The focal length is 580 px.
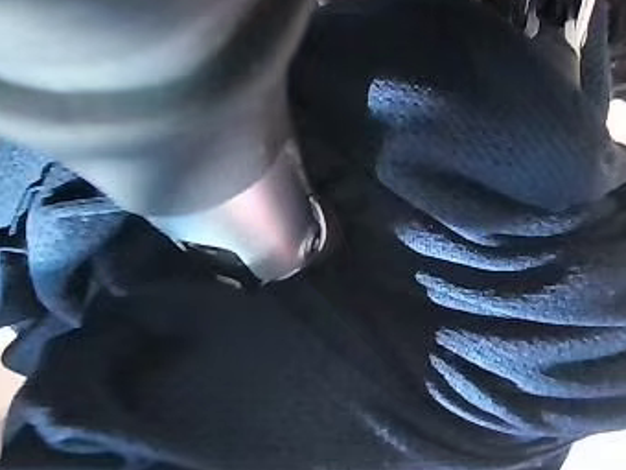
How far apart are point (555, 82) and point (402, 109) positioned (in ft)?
0.073

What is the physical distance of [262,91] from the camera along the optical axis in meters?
0.063

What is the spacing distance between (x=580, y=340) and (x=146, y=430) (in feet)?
0.226

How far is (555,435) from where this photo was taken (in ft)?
0.310

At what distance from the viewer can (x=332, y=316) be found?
0.098 metres

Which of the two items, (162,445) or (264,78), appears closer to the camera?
(264,78)

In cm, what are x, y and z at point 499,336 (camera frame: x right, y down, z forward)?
(2.9, 1.6, 9.1)

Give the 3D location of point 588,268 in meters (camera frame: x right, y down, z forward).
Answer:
(0.042, 0.005, 0.086)

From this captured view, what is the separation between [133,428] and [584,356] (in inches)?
2.80

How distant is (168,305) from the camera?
0.103 metres

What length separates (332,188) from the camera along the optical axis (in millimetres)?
93

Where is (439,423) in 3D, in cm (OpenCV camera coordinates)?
(2.1, 3.1, 9.6)

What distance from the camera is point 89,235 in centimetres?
10.7

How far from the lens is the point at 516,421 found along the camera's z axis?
0.303 ft

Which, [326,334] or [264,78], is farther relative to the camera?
[326,334]

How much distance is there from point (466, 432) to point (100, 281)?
6.8 cm

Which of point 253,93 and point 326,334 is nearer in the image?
point 253,93

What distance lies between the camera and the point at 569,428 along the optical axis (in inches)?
3.64

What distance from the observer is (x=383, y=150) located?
0.288 feet

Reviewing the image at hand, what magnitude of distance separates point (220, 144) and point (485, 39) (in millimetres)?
43

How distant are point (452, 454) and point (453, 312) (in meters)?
0.024
